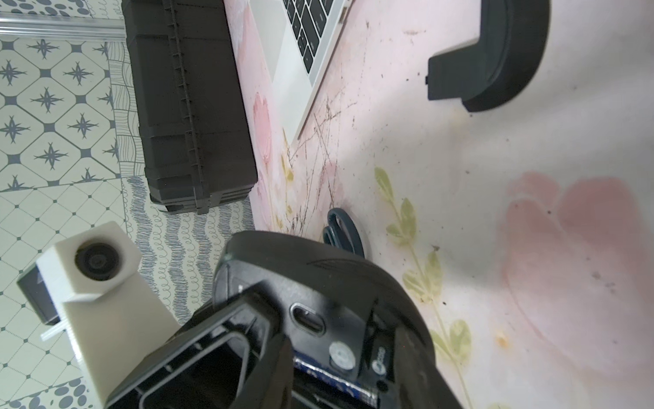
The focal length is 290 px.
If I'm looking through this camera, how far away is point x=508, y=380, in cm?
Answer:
13.8
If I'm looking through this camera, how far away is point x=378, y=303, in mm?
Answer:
100
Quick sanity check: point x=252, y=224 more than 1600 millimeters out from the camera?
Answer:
no
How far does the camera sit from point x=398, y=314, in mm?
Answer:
99
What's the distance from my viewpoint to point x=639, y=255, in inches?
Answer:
3.4
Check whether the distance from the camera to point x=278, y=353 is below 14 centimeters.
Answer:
yes
